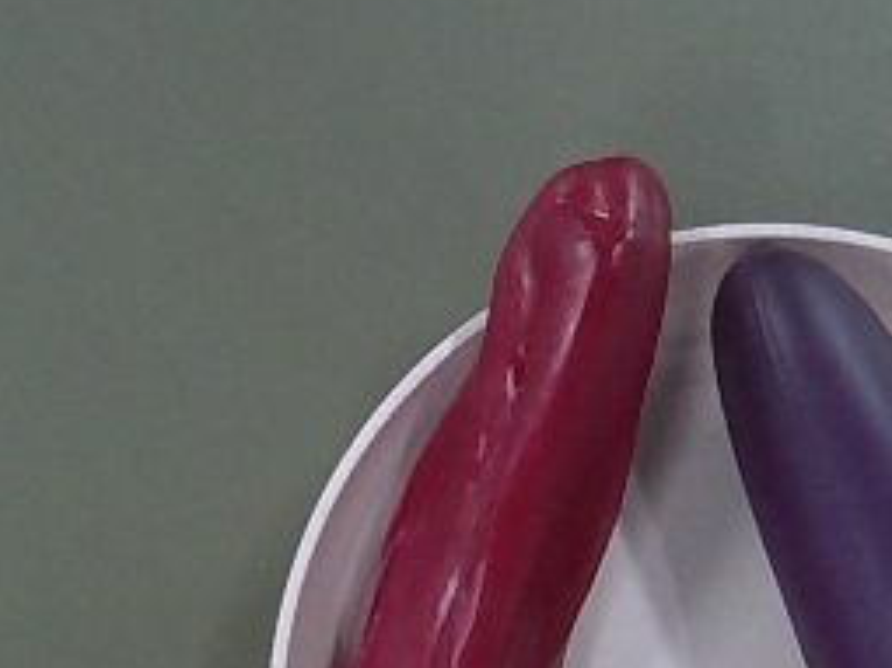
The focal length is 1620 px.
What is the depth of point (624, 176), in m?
0.300
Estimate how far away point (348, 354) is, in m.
0.346
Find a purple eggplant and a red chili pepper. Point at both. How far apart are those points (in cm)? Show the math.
Purple eggplant: at (869, 519), depth ~ 30.1 cm
Red chili pepper: at (512, 501), depth ~ 29.9 cm
Difference across the image ~ 6.6 cm
Depth difference = 30.1 - 29.9 = 0.2 cm
Distance = sqrt(difference across the image**2 + depth difference**2) = sqrt(6.6**2 + 0.2**2) = 6.6 cm
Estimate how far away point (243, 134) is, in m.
0.354
